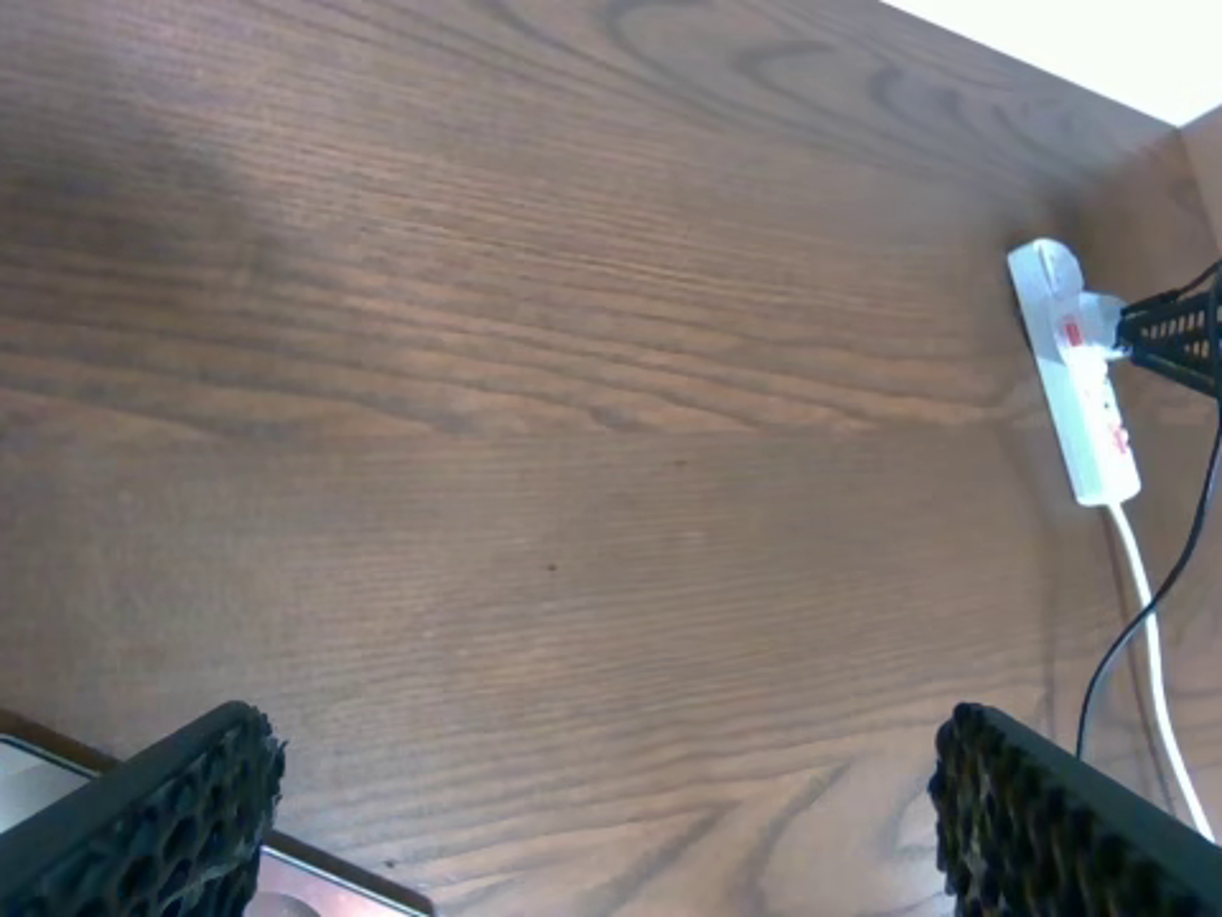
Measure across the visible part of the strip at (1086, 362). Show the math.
Physical span ≈ 20.4 cm
Edges: (1052, 241), (1125, 500)
Apparent span = √((1125 − 1052)² + (500 − 241)²) = 269 px
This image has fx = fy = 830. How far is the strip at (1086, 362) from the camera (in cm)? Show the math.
Distance = focal length × physical span ÷ apparent span = 830 × 20.4 ÷ 269 = 62.9 cm
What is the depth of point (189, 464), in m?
0.297
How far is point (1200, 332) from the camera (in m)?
0.516
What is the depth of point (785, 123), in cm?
54.1
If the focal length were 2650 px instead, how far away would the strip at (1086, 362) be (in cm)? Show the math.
Distance = focal length × physical span ÷ apparent span = 2650 × 20.4 ÷ 269 = 201.0 cm
